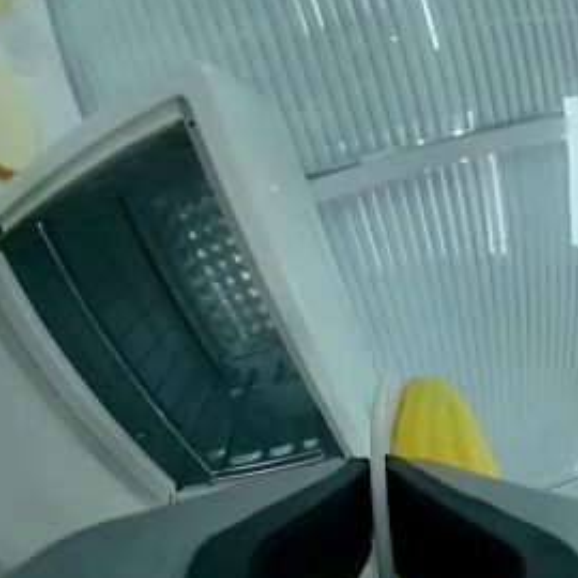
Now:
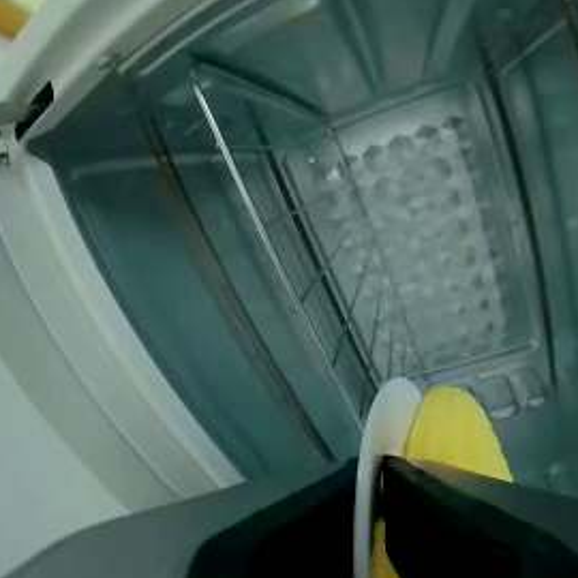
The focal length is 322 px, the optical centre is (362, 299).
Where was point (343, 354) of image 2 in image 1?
[185, 335]
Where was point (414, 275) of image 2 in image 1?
[232, 280]
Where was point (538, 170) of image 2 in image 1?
hidden
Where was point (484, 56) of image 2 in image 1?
hidden
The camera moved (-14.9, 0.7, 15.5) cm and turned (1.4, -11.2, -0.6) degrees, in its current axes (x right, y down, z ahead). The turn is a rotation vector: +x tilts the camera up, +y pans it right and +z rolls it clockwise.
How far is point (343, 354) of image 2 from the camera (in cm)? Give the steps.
In image 1: (185, 335)
Lens distortion: too large to triangulate
Estimated depth ~ 31.6 cm
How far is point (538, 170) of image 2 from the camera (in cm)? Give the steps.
In image 1: hidden, so can't triangulate
Estimated depth ~ 20.9 cm
